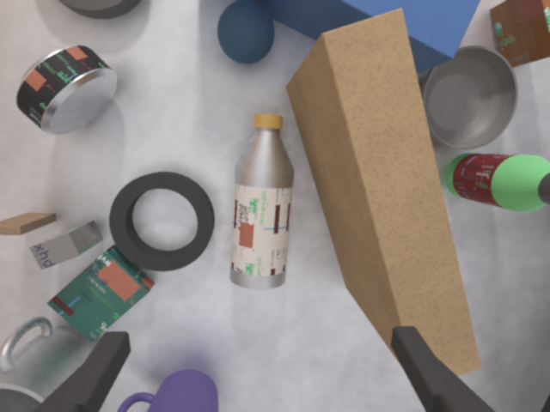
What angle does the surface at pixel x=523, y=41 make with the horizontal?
~90 deg
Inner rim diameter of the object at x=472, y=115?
~102 mm
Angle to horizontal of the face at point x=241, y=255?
~38 deg
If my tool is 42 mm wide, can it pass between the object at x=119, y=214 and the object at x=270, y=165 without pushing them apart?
no
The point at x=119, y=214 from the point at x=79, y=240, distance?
~45 mm
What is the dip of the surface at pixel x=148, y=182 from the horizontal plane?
~0 deg
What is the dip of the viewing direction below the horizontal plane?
~79 deg
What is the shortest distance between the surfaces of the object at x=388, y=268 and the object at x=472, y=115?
~79 mm
